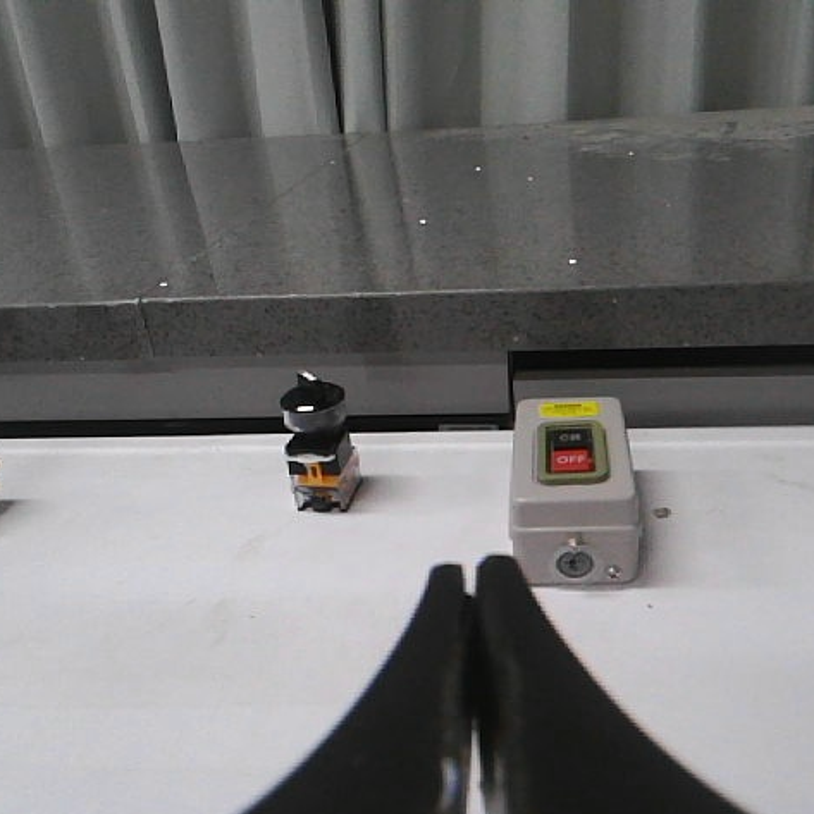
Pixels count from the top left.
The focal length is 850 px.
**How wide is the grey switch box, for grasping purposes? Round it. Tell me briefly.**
Width-wise, the grey switch box comes in at 6 cm.

